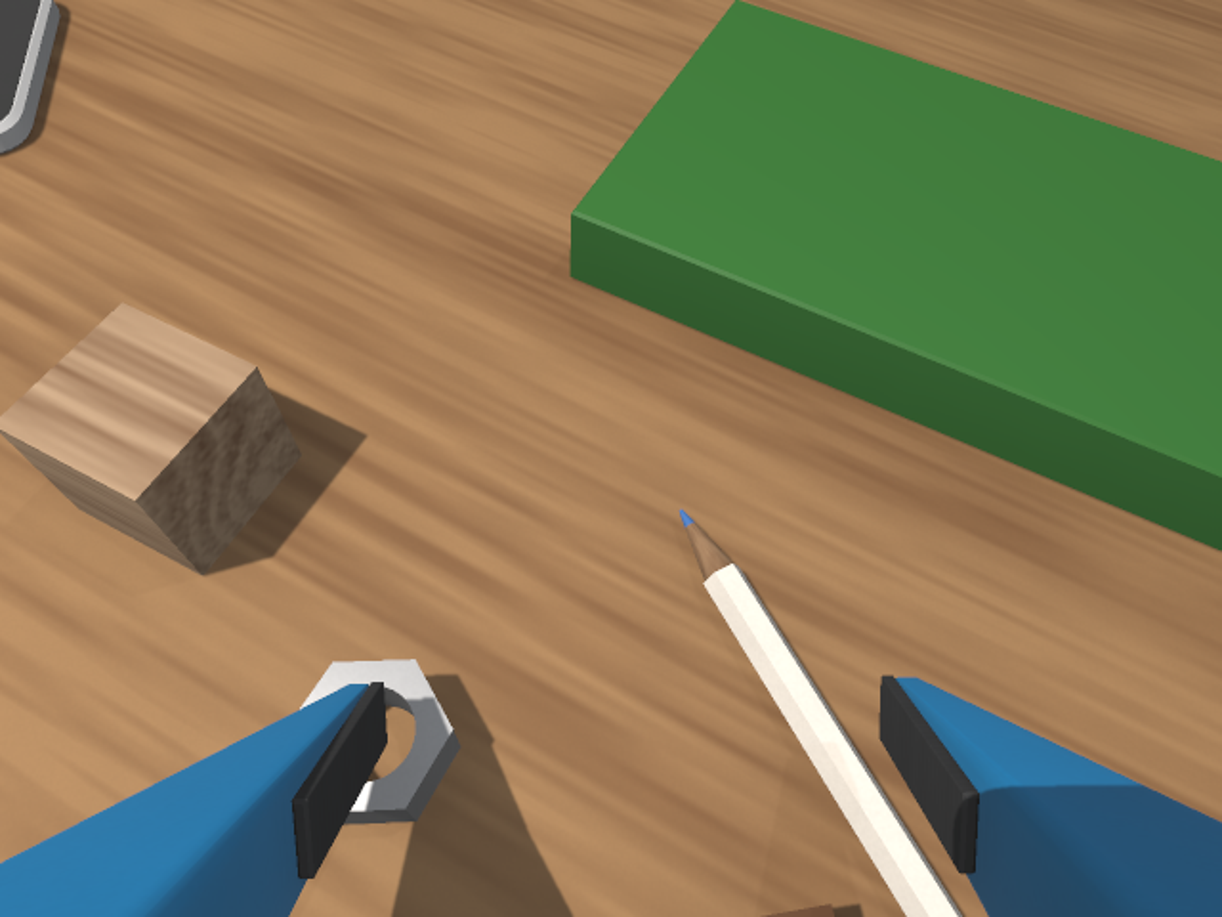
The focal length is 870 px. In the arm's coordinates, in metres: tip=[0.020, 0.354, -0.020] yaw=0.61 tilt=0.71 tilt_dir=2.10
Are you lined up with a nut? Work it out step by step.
Nut: pixel (426, 753)
Spot straight below the gripper: (622, 746)
Error right in the image ≈ -0.035 m
Error up in the image ≈ -0.005 m
Image right, in the arm's axes = (cos(yaw), sin(yaw)) = (cos(0.61), sin(0.61)) = (0.820, 0.573)
Image up, in the arm's axes = (-sin(yaw), cos(yaw)) = (-0.573, 0.820)
Move = error right * image right + error up * image up = -0.035 * (0.820, 0.573) + (-0.005) * (-0.573, 0.820) = (-0.026, -0.024) m
Target = tip + move = (0.020, 0.354) + (-0.026, -0.024) = (-0.006, 0.330) m
Length of the move = sqrt((-0.026)^2 + (-0.024)^2) = 0.035 m
Lined up (within 0.02 m)? 0.035 >= 0.02, so no
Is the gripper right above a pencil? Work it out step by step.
Pencil: pixel (821, 734)
Spot straight below the gripper: (622, 746)
Error right in the image ≈ 0.036 m
Error up in the image ≈ 0.001 m
Image right, in the arm's axes = (cos(yaw), sin(yaw)) = (cos(0.61), sin(0.61)) = (0.820, 0.573)
Image up, in the arm's axes = (-sin(yaw), cos(yaw)) = (-0.573, 0.820)
Move = error right * image right + error up * image up = 0.036 * (0.820, 0.573) + 0.001 * (-0.573, 0.820) = (0.029, 0.021) m
Target = tip + move = (0.020, 0.354) + (0.029, 0.021) = (0.049, 0.375) m
Length of the move = sqrt(0.029^2 + 0.021^2) = 0.036 m
Lined up (within 0.02 m)? 0.036 >= 0.02, so no
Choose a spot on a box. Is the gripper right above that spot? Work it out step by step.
Box: pixel (934, 255)
Spot straight below the gripper: (622, 746)
Error right in the image ≈ 0.073 m
Error up in the image ≈ 0.108 m
Image right, in the arm's axes = (cos(yaw), sin(yaw)) = (cos(0.61), sin(0.61)) = (0.820, 0.573)
Image up, in the arm's axes = (-sin(yaw), cos(yaw)) = (-0.573, 0.820)
Move = error right * image right + error up * image up = 0.073 * (0.820, 0.573) + 0.108 * (-0.573, 0.820) = (-0.002, 0.130) m
Target = tip + move = (0.020, 0.354) + (-0.002, 0.130) = (0.018, 0.484) m
Length of the move = sqrt((-0.002)^2 + 0.130^2) = 0.130 m
Lined up (within 0.02 m)? 0.130 >= 0.02, so no
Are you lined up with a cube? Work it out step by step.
Cube: pixel (155, 436)
Spot straight below the gripper: (622, 746)
Error right in the image ≈ -0.087 m
Error up in the image ≈ 0.047 m
Image right, in the arm's axes = (cos(yaw), sin(yaw)) = (cos(0.61), sin(0.61)) = (0.820, 0.573)
Image up, in the arm's axes = (-sin(yaw), cos(yaw)) = (-0.573, 0.820)
Move = error right * image right + error up * image up = -0.087 * (0.820, 0.573) + 0.047 * (-0.573, 0.820) = (-0.098, -0.011) m
Target = tip + move = (0.020, 0.354) + (-0.098, -0.011) = (-0.078, 0.343) m
Length of the move = sqrt((-0.098)^2 + (-0.011)^2) = 0.099 m
Lined up (within 0.02 m)? 0.099 >= 0.02, so no
